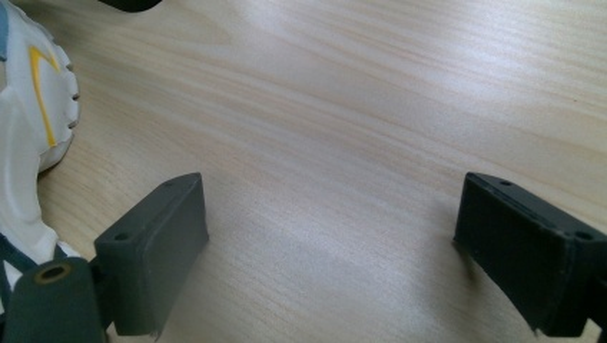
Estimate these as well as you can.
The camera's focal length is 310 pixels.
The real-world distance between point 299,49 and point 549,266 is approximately 0.12 meters.
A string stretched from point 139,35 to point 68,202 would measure 0.09 meters.
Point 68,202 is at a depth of 0.11 meters.
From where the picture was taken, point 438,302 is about 0.09 meters away.
